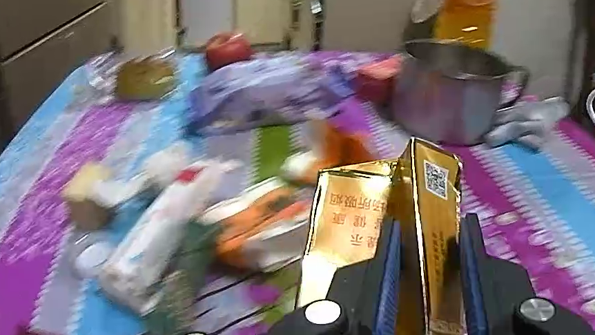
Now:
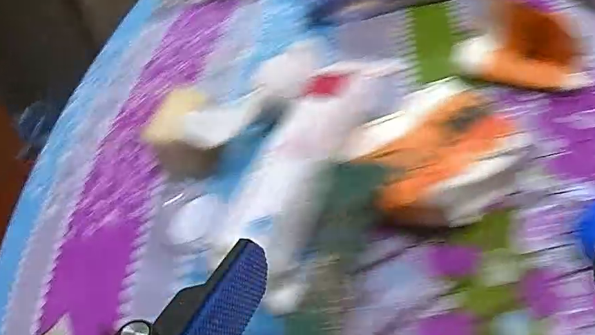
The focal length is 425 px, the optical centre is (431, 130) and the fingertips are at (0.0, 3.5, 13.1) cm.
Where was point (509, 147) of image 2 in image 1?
[302, 218]
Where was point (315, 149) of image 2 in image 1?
[180, 214]
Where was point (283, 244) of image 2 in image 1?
[152, 268]
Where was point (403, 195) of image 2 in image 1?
[230, 242]
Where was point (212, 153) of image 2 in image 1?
[110, 214]
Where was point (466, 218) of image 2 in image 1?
[274, 266]
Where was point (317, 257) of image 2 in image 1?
[170, 276]
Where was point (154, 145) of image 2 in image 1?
[69, 202]
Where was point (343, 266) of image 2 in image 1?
[189, 283]
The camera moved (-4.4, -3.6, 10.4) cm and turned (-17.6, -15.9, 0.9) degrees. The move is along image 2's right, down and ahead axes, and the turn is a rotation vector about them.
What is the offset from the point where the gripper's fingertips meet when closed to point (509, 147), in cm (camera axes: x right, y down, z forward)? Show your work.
In image 1: (302, 218)
Lens distortion: too large to triangulate
Depth ≈ 19.7 cm
Right of the camera = (x − centre x) × depth / focal length = (509 − 431) × 19.7 / 425 = 3.6 cm
Down from the camera = (y − centre y) × depth / focal length = (147 − 130) × 19.7 / 425 = 0.8 cm
From the fingertips = (right, down, depth) − fingertips = (3.6, 0.8, 19.7) − (0.0, 3.5, 13.1) = (3.6, -2.7, 6.6) cm
Would the fingertips close on that exact spot? no
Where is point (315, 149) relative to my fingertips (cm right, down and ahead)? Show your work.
In image 1: (180, 214)
Lens distortion: too large to triangulate
Depth ≈ 19.3 cm
Right of the camera = (x − centre x) × depth / focal length = (315 − 431) × 19.3 / 425 = -5.3 cm
Down from the camera = (y − centre y) × depth / focal length = (149 − 130) × 19.3 / 425 = 0.9 cm
From the fingertips = (right, down, depth) − fingertips = (-5.3, 0.9, 19.3) − (0.0, 3.5, 13.1) = (-5.3, -2.6, 6.2) cm
Would the fingertips close on that exact spot? no
